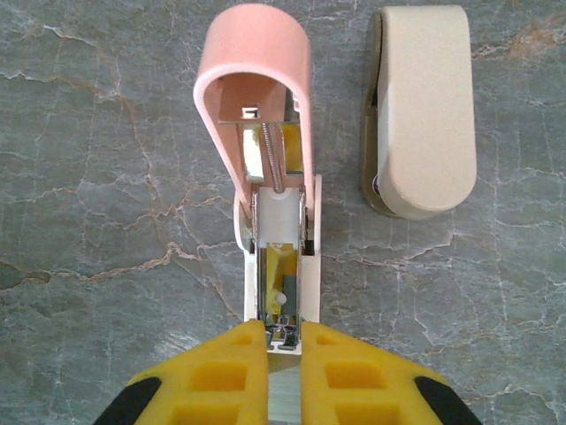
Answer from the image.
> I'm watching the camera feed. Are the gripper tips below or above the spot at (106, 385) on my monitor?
above
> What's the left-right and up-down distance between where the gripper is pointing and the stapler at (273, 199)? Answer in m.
0.004 to the left, 0.028 up
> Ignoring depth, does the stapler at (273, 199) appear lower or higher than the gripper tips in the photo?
higher
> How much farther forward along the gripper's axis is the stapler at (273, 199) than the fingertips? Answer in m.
0.030
